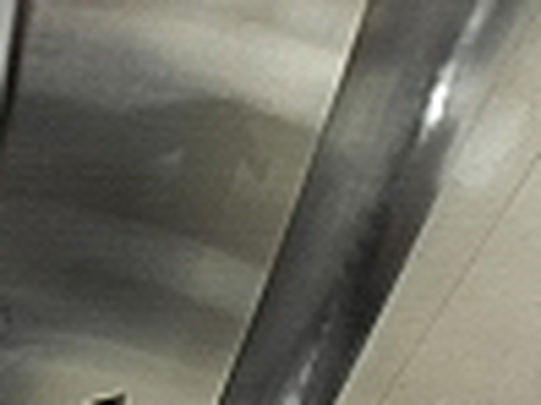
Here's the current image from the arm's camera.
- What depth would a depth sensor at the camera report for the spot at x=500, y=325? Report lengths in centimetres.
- 91.5 centimeters
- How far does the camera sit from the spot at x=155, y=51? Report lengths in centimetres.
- 13.6 centimeters
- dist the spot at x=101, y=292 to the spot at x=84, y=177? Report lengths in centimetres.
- 4.7 centimeters
